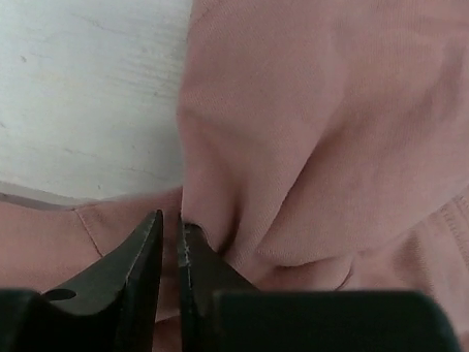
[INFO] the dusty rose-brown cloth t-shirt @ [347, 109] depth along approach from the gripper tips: 0.026 meters
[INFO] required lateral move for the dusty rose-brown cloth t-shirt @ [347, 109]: right
